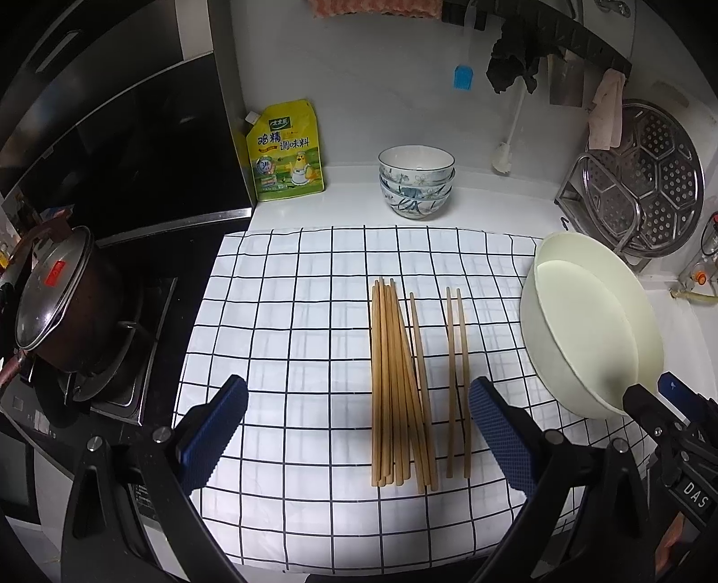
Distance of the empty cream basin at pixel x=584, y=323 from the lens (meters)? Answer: Roughly 0.301m.
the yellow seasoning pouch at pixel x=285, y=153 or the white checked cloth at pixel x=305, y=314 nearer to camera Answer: The nearer one is the white checked cloth.
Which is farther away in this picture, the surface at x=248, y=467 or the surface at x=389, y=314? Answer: My answer is the surface at x=389, y=314.
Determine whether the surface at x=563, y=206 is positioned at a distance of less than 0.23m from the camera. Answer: no
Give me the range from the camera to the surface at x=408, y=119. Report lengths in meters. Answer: Estimated at 0.395m.
